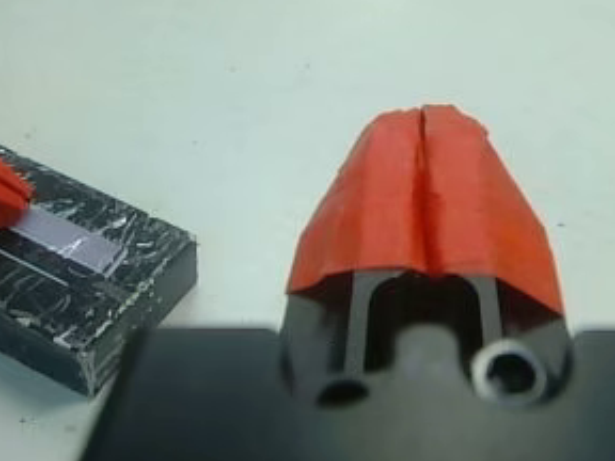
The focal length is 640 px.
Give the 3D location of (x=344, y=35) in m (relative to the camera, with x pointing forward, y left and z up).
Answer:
(0.387, -0.023, 0.121)

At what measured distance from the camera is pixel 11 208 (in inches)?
8.87

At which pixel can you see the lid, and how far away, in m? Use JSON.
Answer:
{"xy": [54, 248], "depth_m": 0.227}

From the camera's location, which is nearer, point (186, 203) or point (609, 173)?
point (186, 203)

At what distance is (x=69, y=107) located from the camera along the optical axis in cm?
31.4

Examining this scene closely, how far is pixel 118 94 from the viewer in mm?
324

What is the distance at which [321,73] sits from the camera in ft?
1.173

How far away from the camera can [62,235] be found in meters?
0.231

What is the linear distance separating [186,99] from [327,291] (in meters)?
0.270

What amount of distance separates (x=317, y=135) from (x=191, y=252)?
109mm

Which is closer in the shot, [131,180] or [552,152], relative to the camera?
[131,180]

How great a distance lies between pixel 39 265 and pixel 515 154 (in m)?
0.225

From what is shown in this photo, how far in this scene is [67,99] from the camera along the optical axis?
31.9 cm

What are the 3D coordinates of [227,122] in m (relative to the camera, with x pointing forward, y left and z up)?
(0.320, 0.038, 0.053)

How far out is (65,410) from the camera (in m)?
0.216

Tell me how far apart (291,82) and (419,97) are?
7.2cm

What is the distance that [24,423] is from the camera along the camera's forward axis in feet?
0.696
